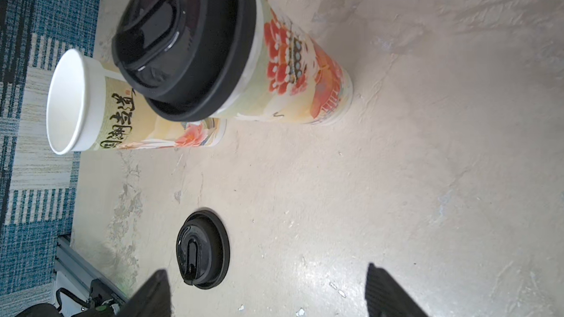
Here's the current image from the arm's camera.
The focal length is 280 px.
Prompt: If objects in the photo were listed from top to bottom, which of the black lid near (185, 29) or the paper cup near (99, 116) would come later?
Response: the paper cup

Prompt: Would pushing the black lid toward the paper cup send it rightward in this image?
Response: no

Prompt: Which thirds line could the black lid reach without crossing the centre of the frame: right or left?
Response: left

